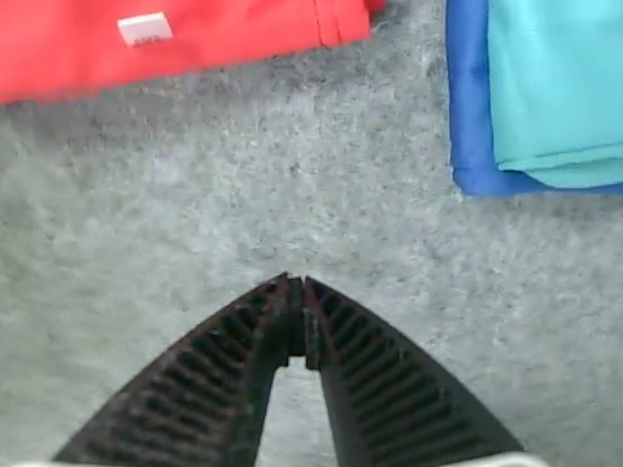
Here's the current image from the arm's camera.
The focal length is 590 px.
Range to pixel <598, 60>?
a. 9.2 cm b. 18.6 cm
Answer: b
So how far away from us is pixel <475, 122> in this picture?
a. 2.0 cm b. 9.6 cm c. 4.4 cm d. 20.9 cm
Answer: d
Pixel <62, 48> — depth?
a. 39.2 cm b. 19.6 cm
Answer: b
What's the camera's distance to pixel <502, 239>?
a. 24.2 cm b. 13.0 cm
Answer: a
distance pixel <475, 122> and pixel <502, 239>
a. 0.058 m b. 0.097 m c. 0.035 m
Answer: a
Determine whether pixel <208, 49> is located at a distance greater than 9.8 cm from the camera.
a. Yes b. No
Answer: a
